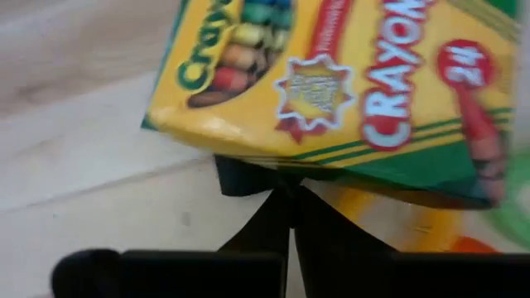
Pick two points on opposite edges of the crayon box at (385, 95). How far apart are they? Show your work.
Real size ≈ 9.6 cm
Endpoints: (158, 78), (513, 106)
Size in the image = √((513 − 158)² + (106 − 78)²) = 356 px
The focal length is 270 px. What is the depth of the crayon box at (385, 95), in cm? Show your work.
Distance from the camera = focal length × real size ÷ size in the image = 270 × 9.6 ÷ 356 = 7.3 cm
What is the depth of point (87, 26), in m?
0.123
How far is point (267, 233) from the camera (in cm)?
6.6
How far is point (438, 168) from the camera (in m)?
0.068
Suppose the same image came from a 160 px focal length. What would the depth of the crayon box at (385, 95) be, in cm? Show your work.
Distance from the camera = focal length × real size ÷ size in the image = 160 × 9.6 ÷ 356 = 4.3 cm
